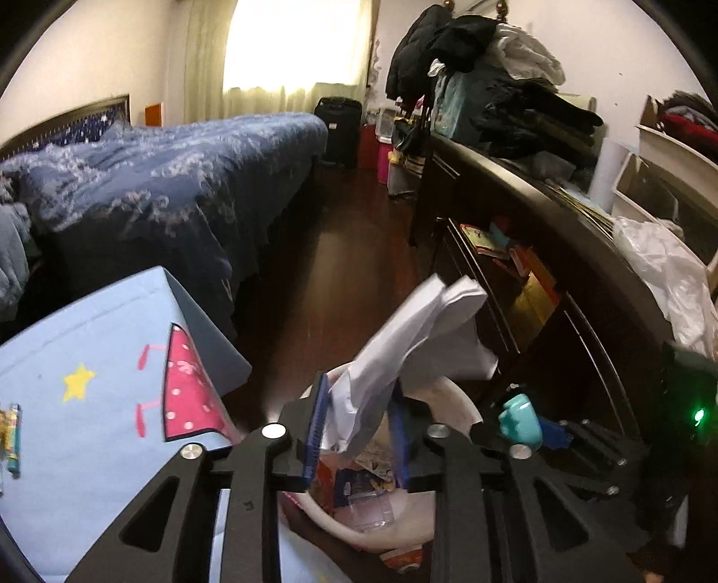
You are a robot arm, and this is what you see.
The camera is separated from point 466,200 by 82 centimeters.
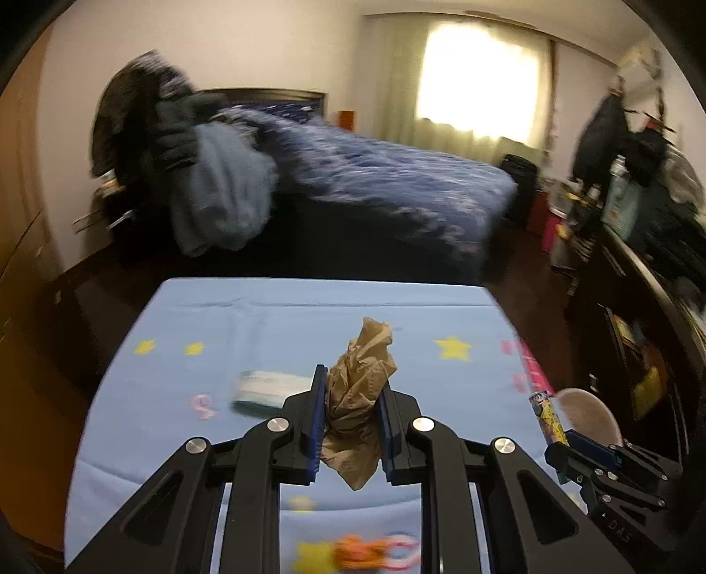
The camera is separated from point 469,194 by 70 centimeters.
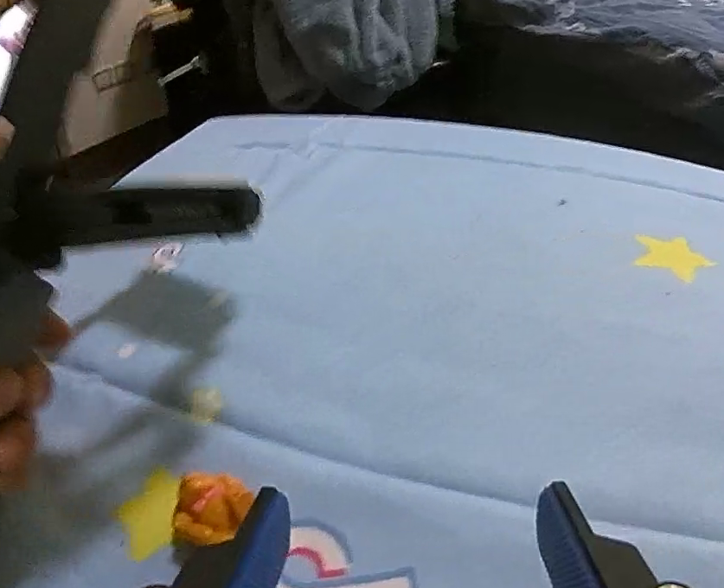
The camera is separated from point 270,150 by 43 centimeters.
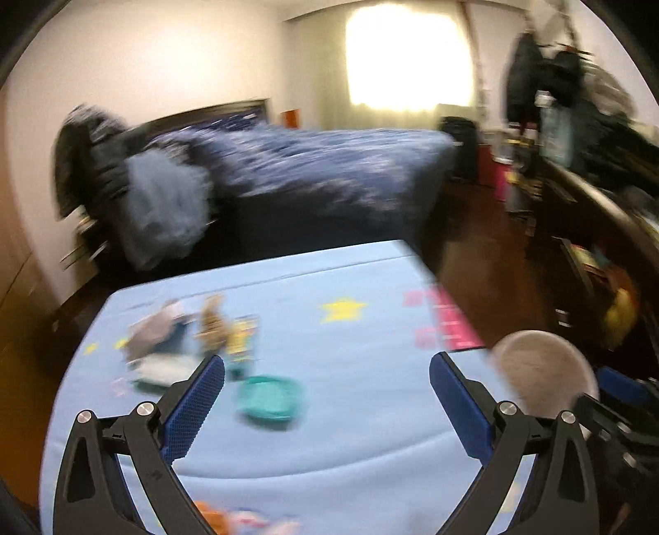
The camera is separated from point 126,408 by 19 centimeters.
